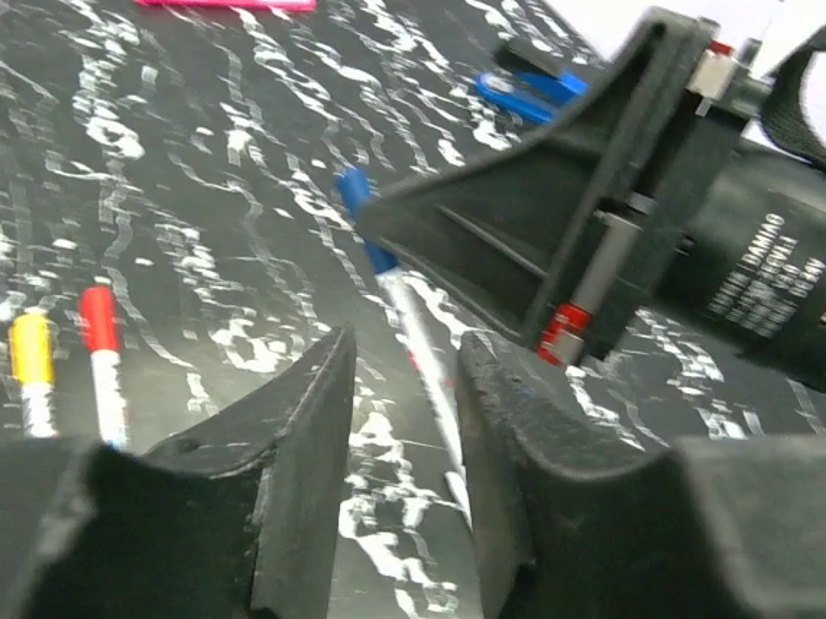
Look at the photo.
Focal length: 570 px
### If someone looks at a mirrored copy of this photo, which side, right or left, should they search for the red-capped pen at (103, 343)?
Right.

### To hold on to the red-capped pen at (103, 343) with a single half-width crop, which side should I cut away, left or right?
Right.

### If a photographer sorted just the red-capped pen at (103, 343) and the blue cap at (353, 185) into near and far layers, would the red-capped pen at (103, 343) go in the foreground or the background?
The background.

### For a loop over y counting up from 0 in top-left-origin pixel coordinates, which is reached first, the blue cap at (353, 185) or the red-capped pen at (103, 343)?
The blue cap.

